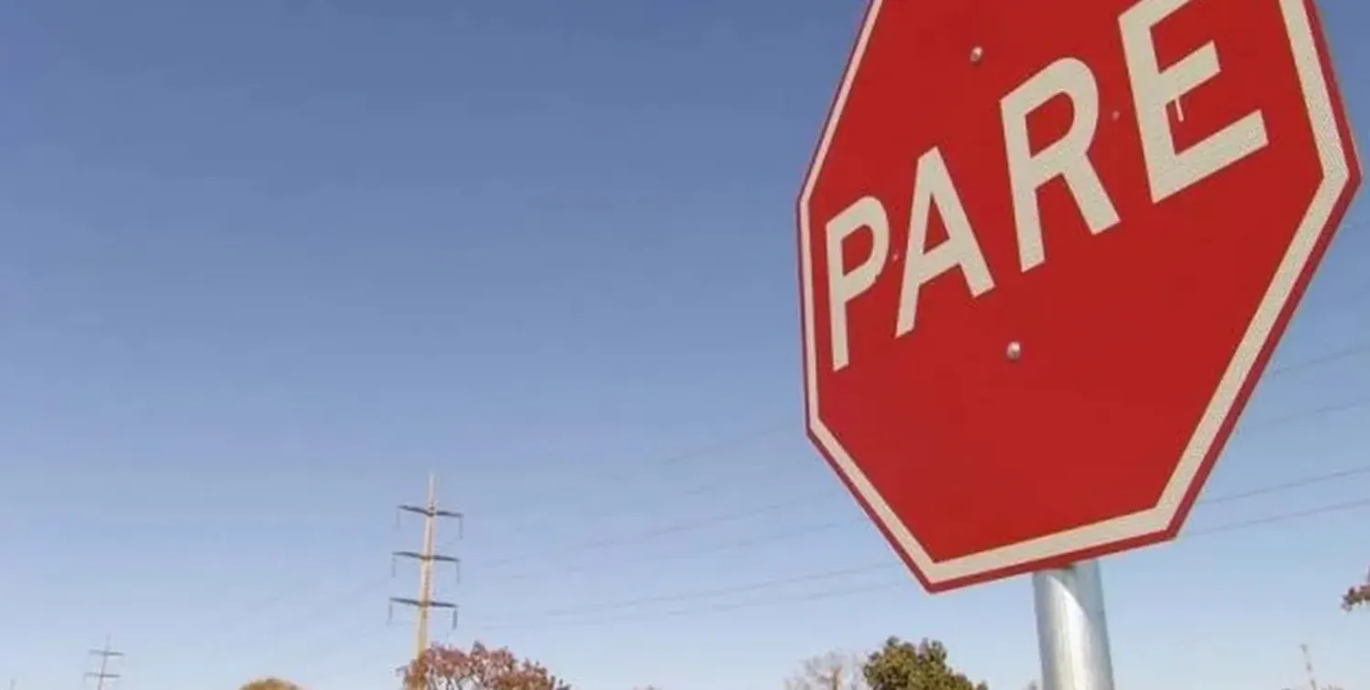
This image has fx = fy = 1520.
the letter a len = 0.25 meters
camera-to-letter a distance = 2.10 meters
